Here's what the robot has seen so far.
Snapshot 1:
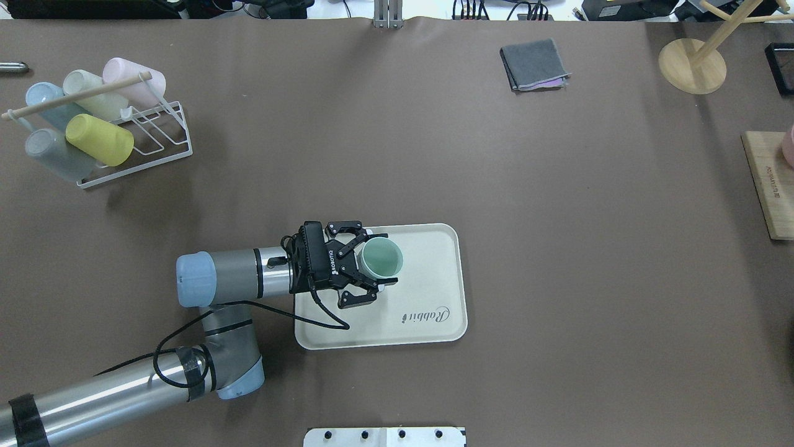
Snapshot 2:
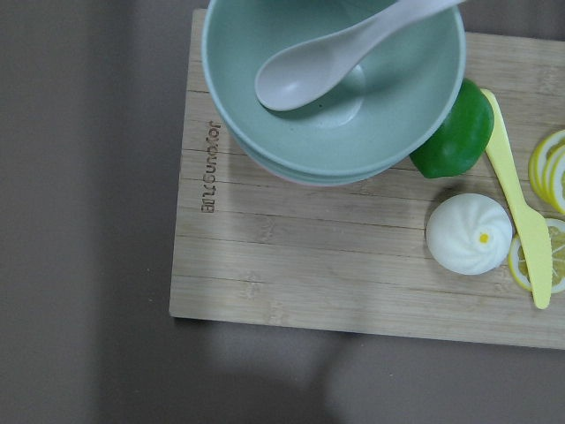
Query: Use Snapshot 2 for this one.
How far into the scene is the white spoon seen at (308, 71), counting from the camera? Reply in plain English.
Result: It's roughly 24.5 cm from the lens.
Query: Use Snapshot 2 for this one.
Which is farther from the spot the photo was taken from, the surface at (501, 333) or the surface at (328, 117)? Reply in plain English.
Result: I think the surface at (501, 333).
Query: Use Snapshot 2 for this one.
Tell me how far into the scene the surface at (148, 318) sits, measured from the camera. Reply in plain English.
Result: It's 33.3 cm away.
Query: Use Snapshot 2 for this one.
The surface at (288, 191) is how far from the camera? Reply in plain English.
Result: That's 31.3 cm.
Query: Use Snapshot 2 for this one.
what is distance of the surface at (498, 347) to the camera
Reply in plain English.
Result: About 33.1 cm from the camera.
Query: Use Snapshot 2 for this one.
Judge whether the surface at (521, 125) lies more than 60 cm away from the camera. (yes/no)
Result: No
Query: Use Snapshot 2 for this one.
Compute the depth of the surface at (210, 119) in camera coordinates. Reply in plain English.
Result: The camera is 31.1 cm from the surface at (210, 119).
